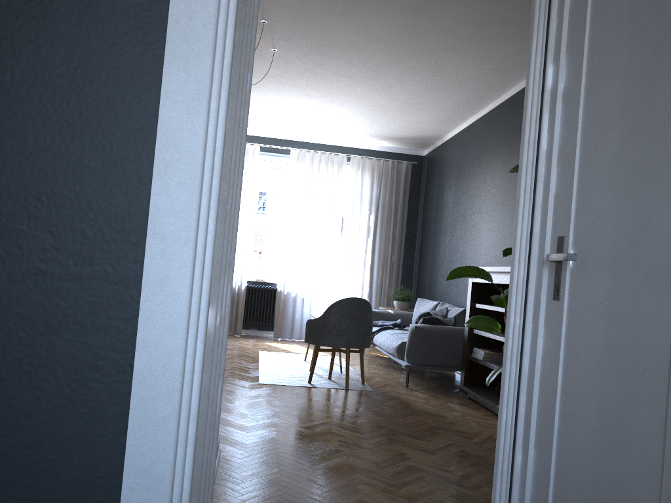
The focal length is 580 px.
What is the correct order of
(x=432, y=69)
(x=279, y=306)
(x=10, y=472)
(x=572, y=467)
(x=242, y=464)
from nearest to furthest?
(x=10, y=472), (x=572, y=467), (x=242, y=464), (x=432, y=69), (x=279, y=306)

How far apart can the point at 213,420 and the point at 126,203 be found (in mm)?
1113

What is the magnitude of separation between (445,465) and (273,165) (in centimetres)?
643

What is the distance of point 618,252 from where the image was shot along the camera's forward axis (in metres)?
1.60

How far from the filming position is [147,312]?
3.06 feet

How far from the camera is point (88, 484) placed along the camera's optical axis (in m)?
0.95

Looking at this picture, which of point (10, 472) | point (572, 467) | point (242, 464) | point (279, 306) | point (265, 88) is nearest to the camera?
point (10, 472)

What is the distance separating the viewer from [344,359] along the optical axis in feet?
22.8

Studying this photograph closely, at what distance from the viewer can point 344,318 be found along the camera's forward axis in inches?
200

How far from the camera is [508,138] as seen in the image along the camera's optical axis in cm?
582

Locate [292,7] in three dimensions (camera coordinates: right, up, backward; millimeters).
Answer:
(-329, 1941, -4451)

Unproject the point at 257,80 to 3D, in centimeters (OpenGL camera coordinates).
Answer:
(-84, 194, -626)

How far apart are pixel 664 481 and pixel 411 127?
663cm

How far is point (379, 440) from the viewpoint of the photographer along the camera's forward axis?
356cm

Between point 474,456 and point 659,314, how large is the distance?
88.1 inches

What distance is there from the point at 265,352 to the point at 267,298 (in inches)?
69.2

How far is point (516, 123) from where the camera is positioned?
5671 millimetres

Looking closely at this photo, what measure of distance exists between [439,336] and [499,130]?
2.32m

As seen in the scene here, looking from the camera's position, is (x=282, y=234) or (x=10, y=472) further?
(x=282, y=234)

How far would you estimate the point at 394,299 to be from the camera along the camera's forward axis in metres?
7.90

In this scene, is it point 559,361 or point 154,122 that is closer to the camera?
point 154,122

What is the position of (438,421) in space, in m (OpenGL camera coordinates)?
(0.74, -1.16, -4.19)
